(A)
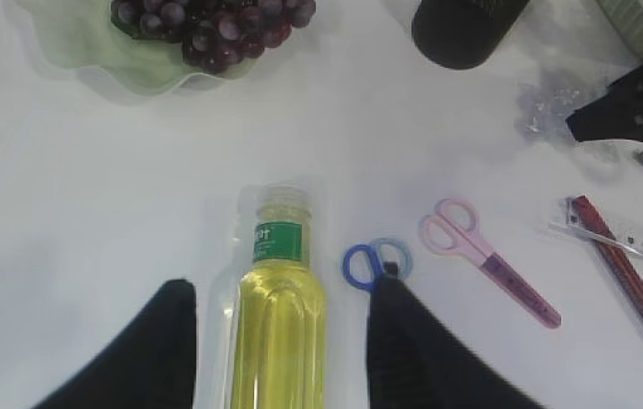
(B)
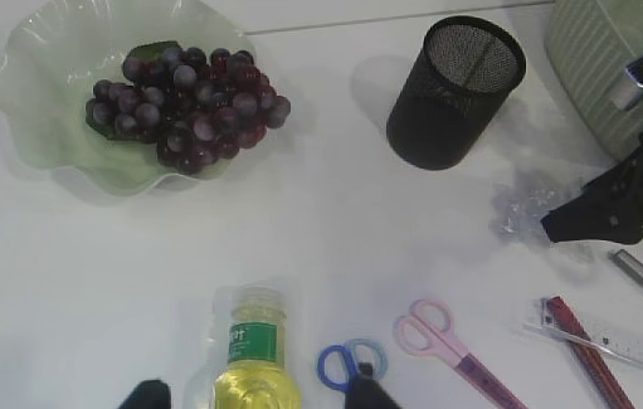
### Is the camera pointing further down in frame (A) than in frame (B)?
yes

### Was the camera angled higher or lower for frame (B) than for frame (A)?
higher

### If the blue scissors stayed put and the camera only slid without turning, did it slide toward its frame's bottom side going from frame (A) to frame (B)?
no

